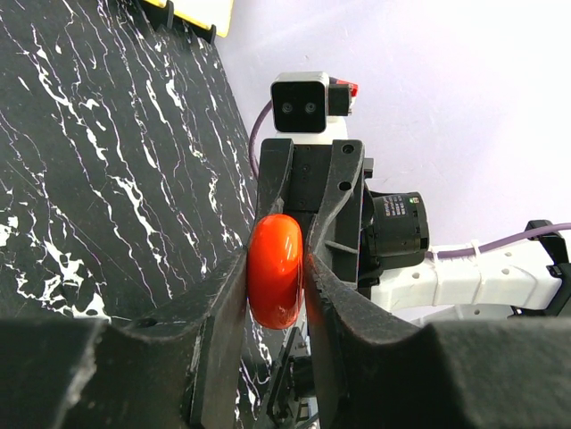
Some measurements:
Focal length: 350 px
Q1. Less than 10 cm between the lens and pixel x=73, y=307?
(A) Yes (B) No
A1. B

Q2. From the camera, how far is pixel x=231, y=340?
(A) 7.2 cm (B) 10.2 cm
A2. B

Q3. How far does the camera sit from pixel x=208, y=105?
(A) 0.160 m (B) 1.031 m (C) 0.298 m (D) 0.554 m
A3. D

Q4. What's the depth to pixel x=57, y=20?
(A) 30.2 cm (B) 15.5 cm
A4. A

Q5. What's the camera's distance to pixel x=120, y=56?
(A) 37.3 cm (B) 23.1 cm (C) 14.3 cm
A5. A

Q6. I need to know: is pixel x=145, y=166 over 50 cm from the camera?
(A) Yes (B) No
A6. B

